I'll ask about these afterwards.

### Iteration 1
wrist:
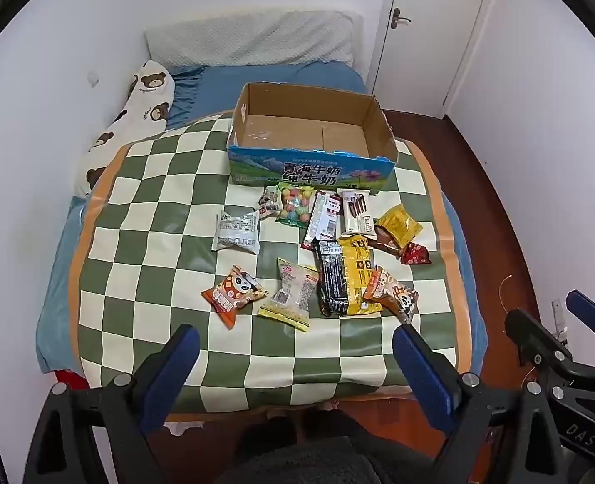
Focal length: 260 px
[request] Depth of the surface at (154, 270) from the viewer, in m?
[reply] 0.406 metres

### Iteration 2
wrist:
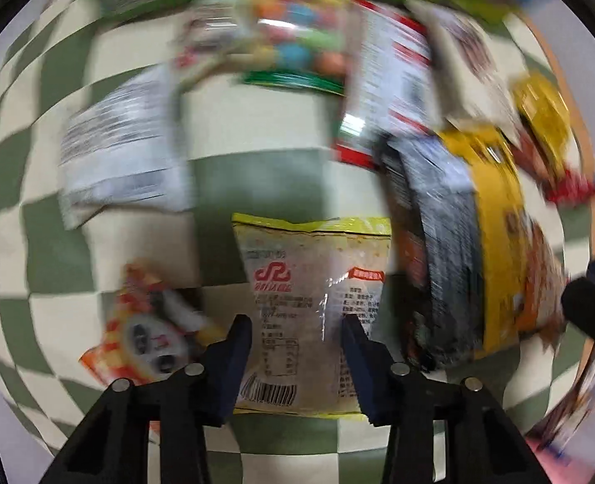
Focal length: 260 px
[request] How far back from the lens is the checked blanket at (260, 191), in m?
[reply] 0.124 metres
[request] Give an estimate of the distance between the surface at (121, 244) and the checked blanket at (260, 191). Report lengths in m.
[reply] 0.084 metres

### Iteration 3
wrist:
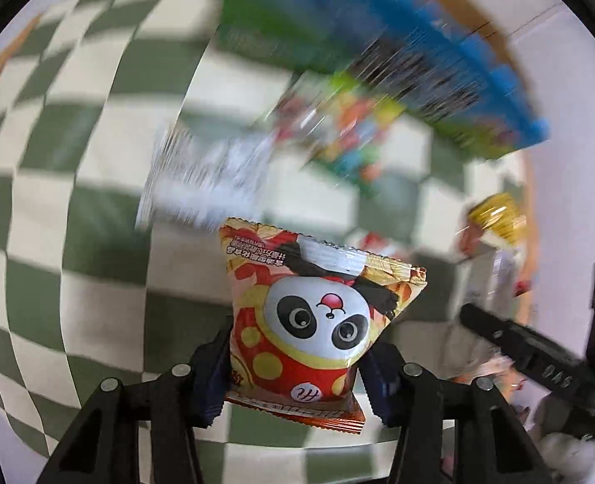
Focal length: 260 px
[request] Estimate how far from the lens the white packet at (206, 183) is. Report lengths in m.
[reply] 0.182 metres
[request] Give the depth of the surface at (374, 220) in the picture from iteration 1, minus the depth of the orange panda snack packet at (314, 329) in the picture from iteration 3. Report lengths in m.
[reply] 0.412 metres
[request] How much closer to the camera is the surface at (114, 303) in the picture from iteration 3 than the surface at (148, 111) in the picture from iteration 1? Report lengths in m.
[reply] 0.847 metres
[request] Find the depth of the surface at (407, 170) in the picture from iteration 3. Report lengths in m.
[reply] 0.231 metres
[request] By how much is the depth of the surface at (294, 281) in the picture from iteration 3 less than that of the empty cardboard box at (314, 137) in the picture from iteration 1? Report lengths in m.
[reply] 0.458 metres
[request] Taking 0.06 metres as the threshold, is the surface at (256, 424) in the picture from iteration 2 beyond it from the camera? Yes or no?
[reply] yes
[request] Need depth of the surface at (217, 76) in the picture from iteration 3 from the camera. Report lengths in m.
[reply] 0.180 metres
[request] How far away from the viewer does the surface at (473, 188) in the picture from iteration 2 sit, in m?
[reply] 0.113 metres
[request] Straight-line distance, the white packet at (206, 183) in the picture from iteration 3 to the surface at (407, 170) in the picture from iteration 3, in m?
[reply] 0.188 metres
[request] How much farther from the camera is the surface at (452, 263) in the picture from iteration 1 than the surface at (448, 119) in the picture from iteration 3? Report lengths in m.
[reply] 0.237 metres
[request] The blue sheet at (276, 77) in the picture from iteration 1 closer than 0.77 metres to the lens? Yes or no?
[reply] no
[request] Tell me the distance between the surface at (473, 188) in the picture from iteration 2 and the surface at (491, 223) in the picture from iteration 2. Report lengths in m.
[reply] 0.023 metres
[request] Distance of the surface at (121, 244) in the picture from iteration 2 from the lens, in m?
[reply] 0.118 metres
